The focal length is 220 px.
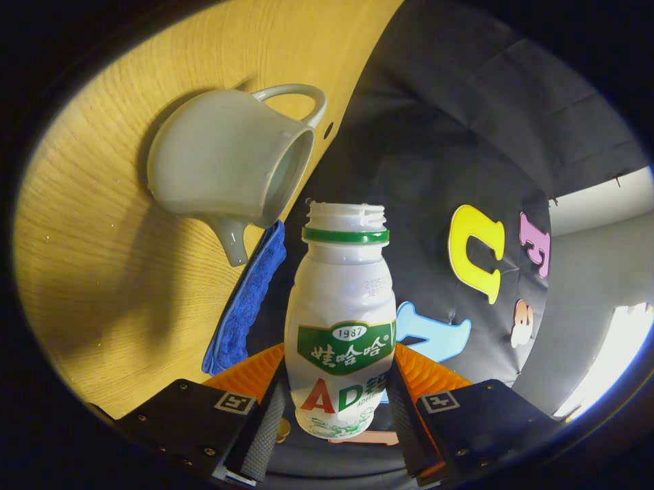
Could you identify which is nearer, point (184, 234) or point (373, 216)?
point (373, 216)

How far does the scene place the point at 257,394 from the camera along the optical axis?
6.9 cm

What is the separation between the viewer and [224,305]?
0.33 m

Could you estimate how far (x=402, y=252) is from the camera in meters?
0.56

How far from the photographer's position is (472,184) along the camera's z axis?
1.961 feet

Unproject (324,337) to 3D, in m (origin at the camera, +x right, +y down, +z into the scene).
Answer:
(-0.001, 0.041, 0.078)

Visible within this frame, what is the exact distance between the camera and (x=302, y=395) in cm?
9.0

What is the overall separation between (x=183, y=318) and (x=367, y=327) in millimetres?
218

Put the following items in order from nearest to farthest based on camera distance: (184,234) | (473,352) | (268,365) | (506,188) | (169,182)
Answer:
(169,182), (268,365), (184,234), (473,352), (506,188)

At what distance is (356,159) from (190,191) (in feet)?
1.93

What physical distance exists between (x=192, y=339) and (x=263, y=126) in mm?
294

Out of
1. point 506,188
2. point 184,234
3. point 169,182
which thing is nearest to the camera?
point 169,182

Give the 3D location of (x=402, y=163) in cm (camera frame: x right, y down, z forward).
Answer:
(22.5, -28.0, 58.7)

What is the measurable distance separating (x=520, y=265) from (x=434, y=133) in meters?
0.72

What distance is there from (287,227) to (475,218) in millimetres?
607

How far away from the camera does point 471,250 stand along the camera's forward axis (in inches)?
23.73

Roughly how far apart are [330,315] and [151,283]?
0.14 meters

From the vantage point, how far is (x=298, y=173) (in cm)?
12.8

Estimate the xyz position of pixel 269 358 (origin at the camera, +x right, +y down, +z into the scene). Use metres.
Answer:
(-0.033, 0.072, 0.104)

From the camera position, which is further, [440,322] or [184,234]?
[440,322]

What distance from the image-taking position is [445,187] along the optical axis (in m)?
0.61

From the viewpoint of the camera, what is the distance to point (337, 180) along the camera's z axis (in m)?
0.60
